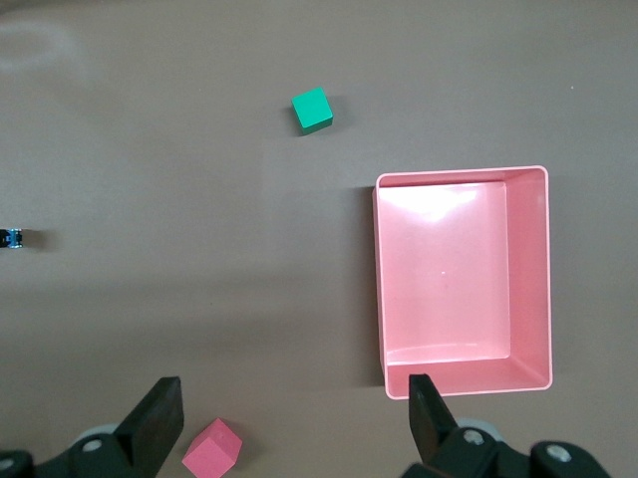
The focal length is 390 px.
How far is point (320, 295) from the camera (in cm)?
64.3
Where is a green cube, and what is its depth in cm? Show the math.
Location: (311, 105)
Edges: (306, 92), (319, 128)
Apparent span = √((319 − 306)² + (128 − 92)²) = 38 px
Physical span ≈ 5.7 cm
Depth = focal length × physical span ÷ apparent span = 390 × 5.7 ÷ 38 = 58.5 cm
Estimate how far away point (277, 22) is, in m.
0.615
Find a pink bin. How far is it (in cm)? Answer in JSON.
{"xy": [462, 236], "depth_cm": 63.9}
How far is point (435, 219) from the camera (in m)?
0.637
